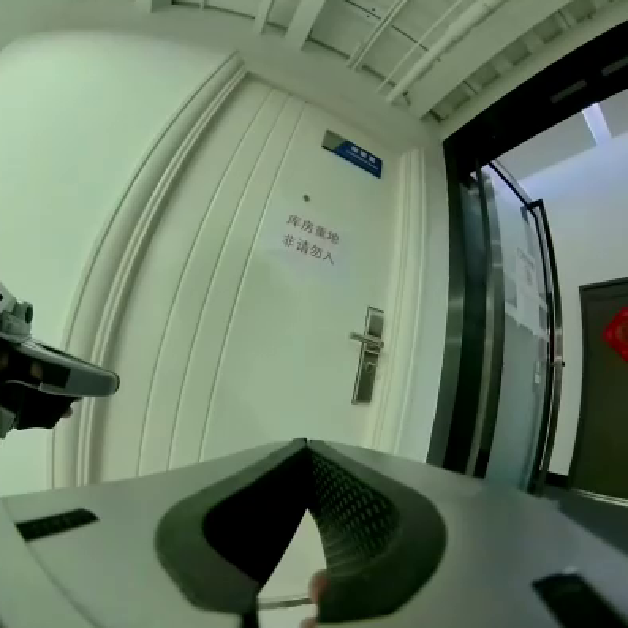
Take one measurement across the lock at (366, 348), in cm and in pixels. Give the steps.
Physical size ~ 30.6 cm
Edges: (366, 312), (366, 404)
Size in pixels = 404 - 312 = 92 px
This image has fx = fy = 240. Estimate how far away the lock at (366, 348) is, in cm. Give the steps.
Distance = focal length * physical size / size in pixels = 240 * 30.6 / 92 = 79.8 cm
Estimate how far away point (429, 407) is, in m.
0.823
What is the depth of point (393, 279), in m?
0.839
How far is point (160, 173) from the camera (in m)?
0.546
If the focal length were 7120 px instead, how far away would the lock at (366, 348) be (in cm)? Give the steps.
Distance = focal length * physical size / size in pixels = 7120 * 30.6 / 92 = 2368.2 cm
